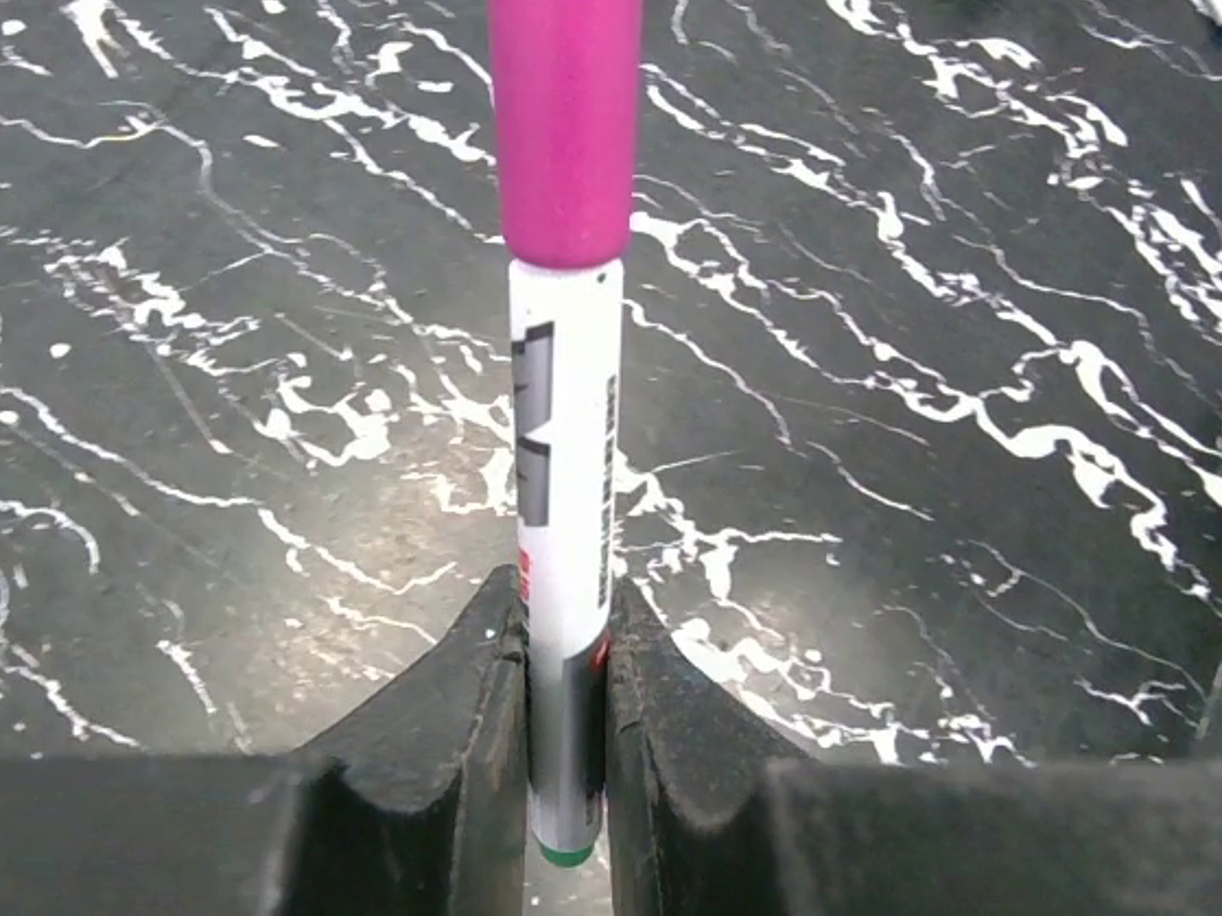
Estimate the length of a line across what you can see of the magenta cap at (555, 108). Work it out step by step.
Actual size ≈ 1.1 cm
Edges: (495, 108), (635, 108)
Size in the image = 635 − 495 = 140 px
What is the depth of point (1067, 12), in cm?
43.6
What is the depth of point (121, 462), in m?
0.301
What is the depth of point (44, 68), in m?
0.331
